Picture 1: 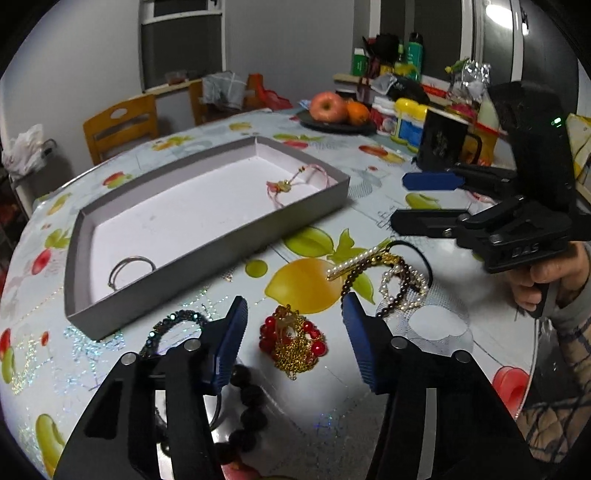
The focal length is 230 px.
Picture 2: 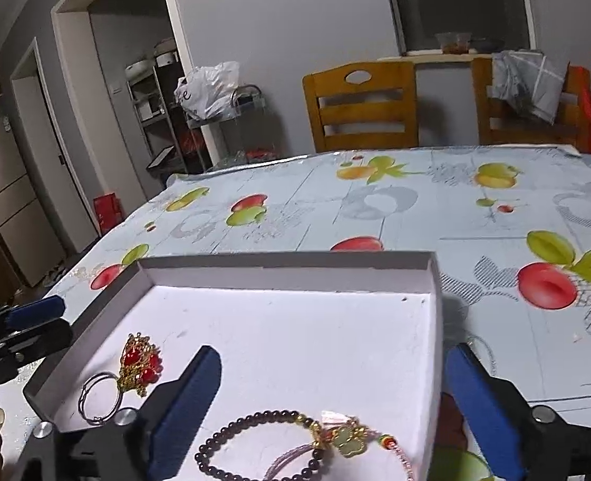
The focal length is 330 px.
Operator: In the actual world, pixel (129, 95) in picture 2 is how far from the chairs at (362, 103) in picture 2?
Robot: About 2055 millimeters.
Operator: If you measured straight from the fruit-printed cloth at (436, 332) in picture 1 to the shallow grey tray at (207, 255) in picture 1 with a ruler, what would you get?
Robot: About 183 millimeters.
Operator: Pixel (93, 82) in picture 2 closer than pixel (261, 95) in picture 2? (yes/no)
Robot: No.
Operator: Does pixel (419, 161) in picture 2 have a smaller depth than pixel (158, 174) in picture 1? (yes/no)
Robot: No.
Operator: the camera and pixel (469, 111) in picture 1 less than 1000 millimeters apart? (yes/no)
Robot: Yes.
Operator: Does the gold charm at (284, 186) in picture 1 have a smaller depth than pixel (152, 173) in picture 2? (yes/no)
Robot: Yes.
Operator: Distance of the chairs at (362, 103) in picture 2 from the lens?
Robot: About 1079 millimeters.
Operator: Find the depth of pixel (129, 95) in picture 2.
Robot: About 2193 millimeters.
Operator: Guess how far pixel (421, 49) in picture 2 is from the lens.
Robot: About 1037 millimeters.
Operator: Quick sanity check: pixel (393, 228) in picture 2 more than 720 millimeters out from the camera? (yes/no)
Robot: No.
